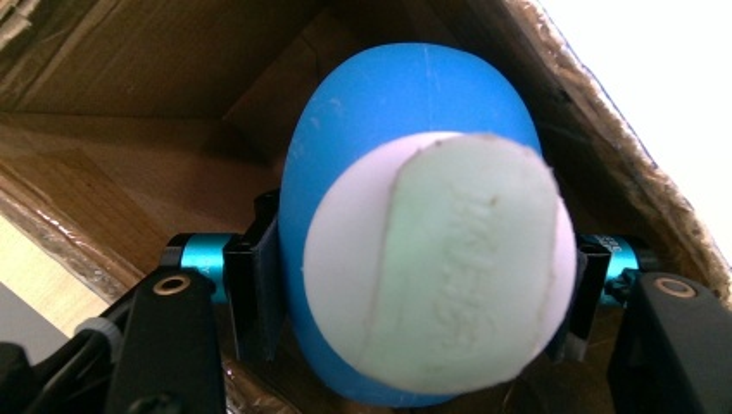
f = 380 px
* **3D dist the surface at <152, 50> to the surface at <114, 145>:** 3 cm
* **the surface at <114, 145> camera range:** 11 cm
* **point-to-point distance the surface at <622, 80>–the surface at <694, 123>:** 5 cm
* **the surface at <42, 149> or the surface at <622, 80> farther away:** the surface at <622, 80>
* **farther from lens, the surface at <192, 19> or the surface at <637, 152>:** the surface at <192, 19>
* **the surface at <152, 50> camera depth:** 11 cm
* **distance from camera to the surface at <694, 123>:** 22 cm
